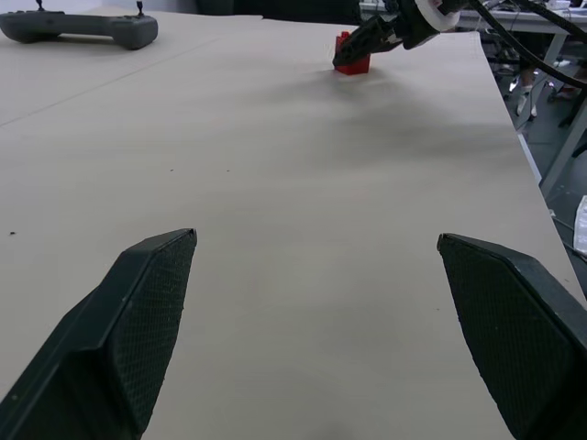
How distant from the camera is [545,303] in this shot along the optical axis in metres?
0.064

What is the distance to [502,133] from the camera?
0.314 metres

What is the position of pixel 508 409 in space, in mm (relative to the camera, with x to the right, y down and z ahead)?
(41, 36, 69)

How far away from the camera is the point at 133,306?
63 millimetres

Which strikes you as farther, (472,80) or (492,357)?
(472,80)

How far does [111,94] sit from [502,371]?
0.400 meters

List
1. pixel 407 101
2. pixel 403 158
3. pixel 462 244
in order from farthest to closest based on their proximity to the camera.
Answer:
1. pixel 407 101
2. pixel 403 158
3. pixel 462 244

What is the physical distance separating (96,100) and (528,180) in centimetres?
38.0

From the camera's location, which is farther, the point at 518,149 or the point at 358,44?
the point at 358,44

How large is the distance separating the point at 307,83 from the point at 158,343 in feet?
1.228

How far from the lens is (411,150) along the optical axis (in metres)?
0.277

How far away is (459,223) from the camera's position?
20.9 centimetres

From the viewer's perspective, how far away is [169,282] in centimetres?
8.0

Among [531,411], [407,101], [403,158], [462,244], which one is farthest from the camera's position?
[407,101]

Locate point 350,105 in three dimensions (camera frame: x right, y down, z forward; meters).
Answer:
(0.056, -0.112, 0.350)

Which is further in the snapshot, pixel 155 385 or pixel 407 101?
pixel 407 101

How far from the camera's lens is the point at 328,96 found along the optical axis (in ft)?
1.205

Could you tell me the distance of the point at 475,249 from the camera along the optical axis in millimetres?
81

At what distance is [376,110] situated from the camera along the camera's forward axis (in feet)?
1.125

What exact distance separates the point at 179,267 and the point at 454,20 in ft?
1.250

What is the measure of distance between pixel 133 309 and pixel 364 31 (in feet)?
1.339

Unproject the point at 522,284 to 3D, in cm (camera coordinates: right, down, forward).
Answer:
(4.3, 1.2, 6.8)

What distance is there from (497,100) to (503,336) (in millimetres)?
381
